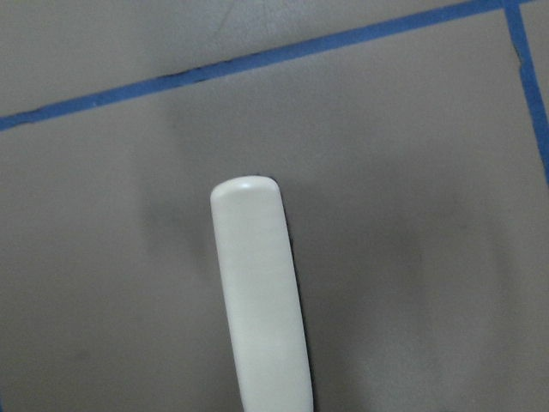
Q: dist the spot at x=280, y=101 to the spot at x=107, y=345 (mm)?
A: The distance is about 206mm.
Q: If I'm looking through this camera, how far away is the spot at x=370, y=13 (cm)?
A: Its depth is about 26.6cm.
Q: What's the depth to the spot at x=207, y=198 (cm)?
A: 27.2cm from the camera.
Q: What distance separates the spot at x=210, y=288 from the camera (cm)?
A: The spot at x=210, y=288 sits about 27.0cm away.
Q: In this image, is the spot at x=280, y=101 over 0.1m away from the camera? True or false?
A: True.
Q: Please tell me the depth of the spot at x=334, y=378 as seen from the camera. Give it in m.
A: Looks like 0.262m.
